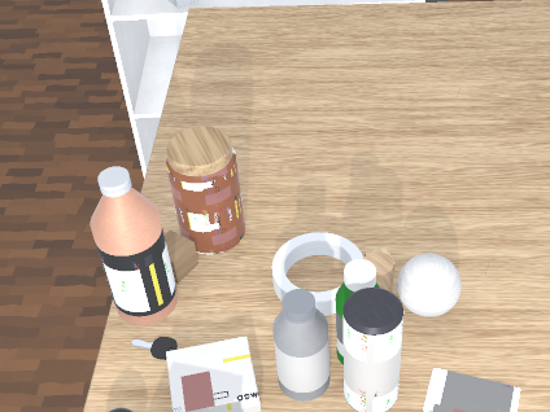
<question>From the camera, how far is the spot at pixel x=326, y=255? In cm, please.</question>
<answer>approximately 95.0 centimetres</answer>
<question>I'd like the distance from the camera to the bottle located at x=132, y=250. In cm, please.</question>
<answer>approximately 81.5 centimetres</answer>
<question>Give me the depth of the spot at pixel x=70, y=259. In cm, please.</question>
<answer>approximately 225.5 centimetres</answer>
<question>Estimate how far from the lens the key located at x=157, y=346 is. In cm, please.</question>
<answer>approximately 86.7 centimetres</answer>
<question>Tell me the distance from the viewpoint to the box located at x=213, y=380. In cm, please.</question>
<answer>approximately 80.5 centimetres</answer>
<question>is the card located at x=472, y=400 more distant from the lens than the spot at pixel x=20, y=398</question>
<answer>no</answer>
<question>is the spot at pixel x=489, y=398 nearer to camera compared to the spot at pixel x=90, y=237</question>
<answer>yes</answer>
